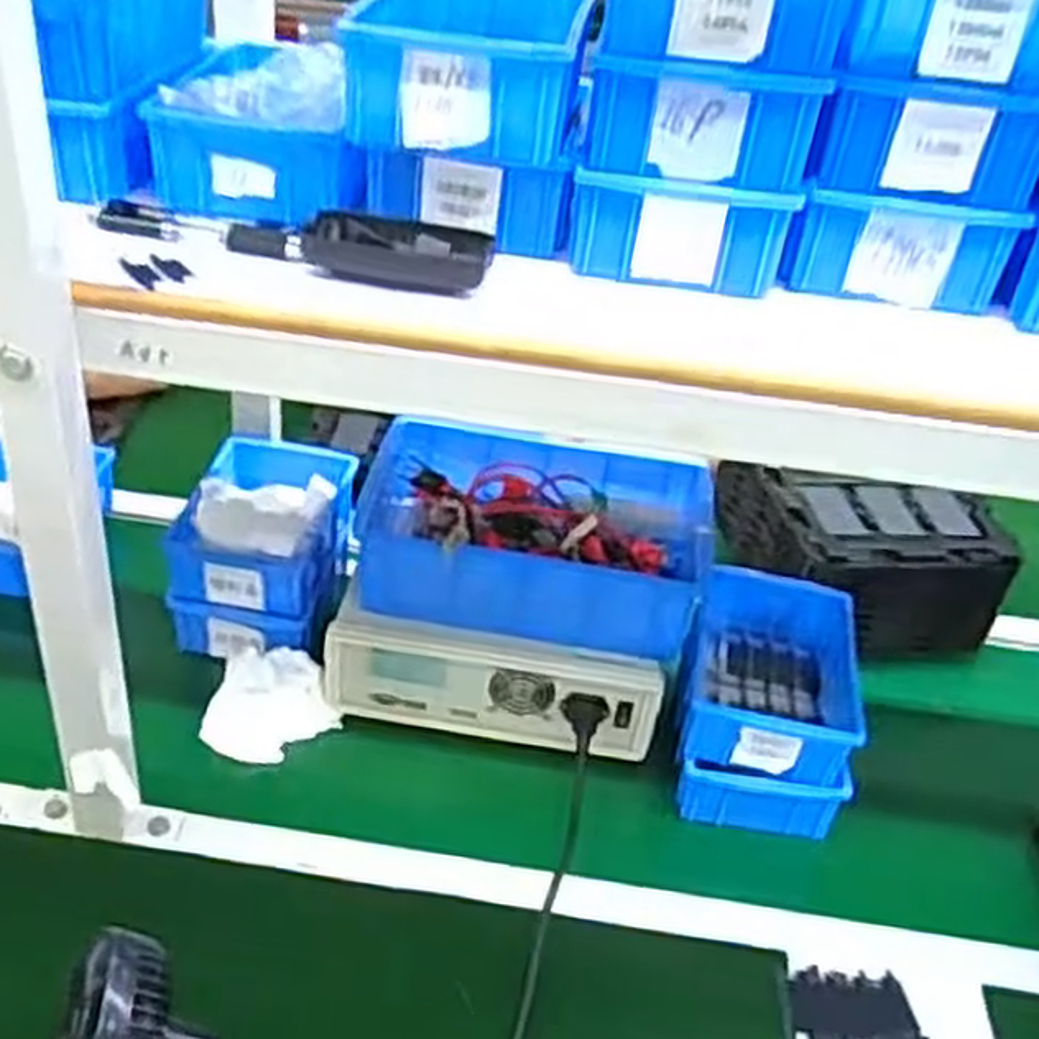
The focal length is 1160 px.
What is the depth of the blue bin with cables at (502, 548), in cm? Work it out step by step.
Endpoints: (358, 507), (708, 571)
True size ≈ 32.9 cm
Size in pixels = √((708 − 358)² + (571 − 507)²) = 356 px
Distance = focal length × true size ÷ size in pixels = 1160 × 32.9 ÷ 356 = 107.2 cm
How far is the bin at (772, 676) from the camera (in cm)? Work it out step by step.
Endpoints: (769, 574), (770, 781)
True size ≈ 18.3 cm
Size in pixels = √((770 − 769)² + (781 − 574)²) = 207 px
Distance = focal length × true size ÷ size in pixels = 1160 × 18.3 ÷ 207 = 102.6 cm
